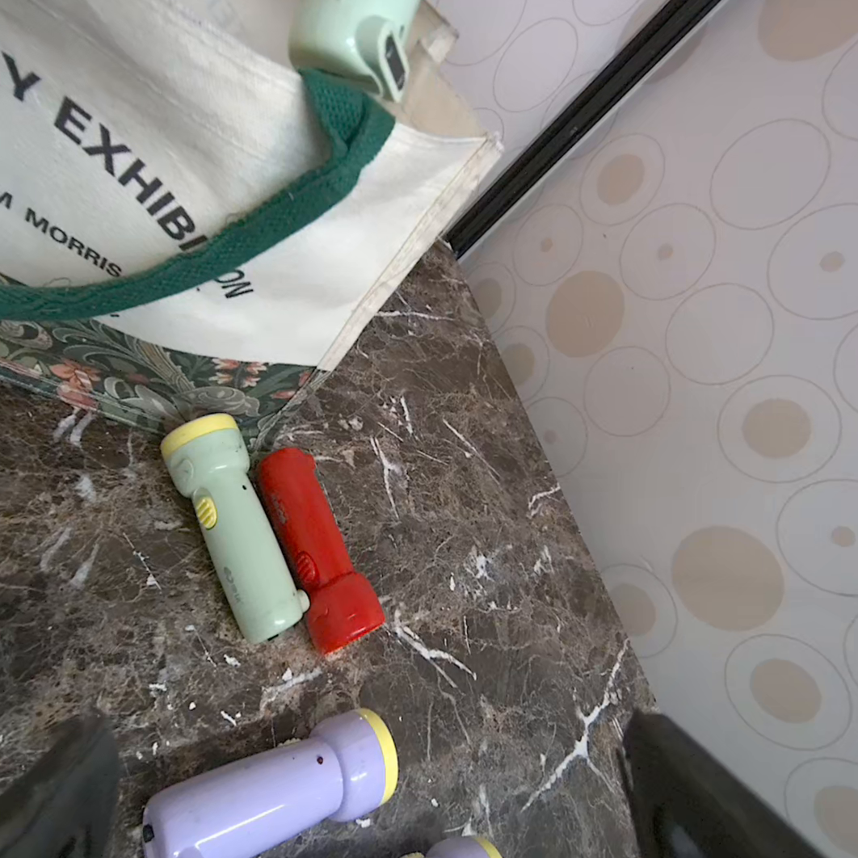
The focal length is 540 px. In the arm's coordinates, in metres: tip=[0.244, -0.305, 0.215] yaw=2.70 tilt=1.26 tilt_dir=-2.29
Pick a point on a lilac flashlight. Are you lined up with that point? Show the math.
Lilac flashlight: pixel (216, 818)
Spot straight below the gripper: (39, 841)
Error right in the image: about 0.058 m
Error up in the image: about 0.009 m
Image right, in the arm's axes = (cos(yaw), sin(yaw)) = (cos(2.70), sin(2.70)) = (-0.904, 0.427)
Image up, in the arm's axes = (-sin(yaw), cos(yaw)) = (-0.427, -0.904)
Move = error right * image right + error up * image up = 0.058 * (-0.904, 0.427) + 0.009 * (-0.427, -0.904) = (-0.056, 0.017) m
Target = tip + move = (0.244, -0.305) + (-0.056, 0.017) = (0.188, -0.288) m
Distance to move = sqrt((-0.056)^2 + 0.017^2) = 0.059 m
Lined up (within 0.02 m)? 0.059 >= 0.02, so no
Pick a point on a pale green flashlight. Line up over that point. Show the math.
Pale green flashlight: pixel (200, 448)
Spot straight below the gripper: (39, 841)
Error right in the image: about 0.014 m
Error up in the image: about 0.167 m
Image right, in the arm's axes = (cos(yaw), sin(yaw)) = (cos(2.70), sin(2.70)) = (-0.904, 0.427)
Image up, in the arm's axes = (-sin(yaw), cos(yaw)) = (-0.427, -0.904)
Move = error right * image right + error up * image up = 0.014 * (-0.904, 0.427) + 0.167 * (-0.427, -0.904) = (-0.084, -0.145) m
Target = tip + move = (0.244, -0.305) + (-0.084, -0.145) = (0.160, -0.450) m
Distance to move = sqrt((-0.084)^2 + (-0.145)^2) = 0.168 m
Lined up already (within 0.02 m)? 0.168 >= 0.02, so no
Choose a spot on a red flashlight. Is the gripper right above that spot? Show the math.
Red flashlight: pixel (346, 613)
Spot straight below the gripper: (39, 841)
Error right in the image: about 0.117 m
Error up in the image: about 0.105 m
Image right, in the arm's axes = (cos(yaw), sin(yaw)) = (cos(2.70), sin(2.70)) = (-0.904, 0.427)
Image up, in the arm's axes = (-sin(yaw), cos(yaw)) = (-0.427, -0.904)
Move = error right * image right + error up * image up = 0.117 * (-0.904, 0.427) + 0.105 * (-0.427, -0.904) = (-0.151, -0.045) m
Target = tip + move = (0.244, -0.305) + (-0.151, -0.045) = (0.093, -0.350) m
Distance to move = sqrt((-0.151)^2 + (-0.045)^2) = 0.158 m
Lined up (within 0.02 m)? 0.158 >= 0.02, so no
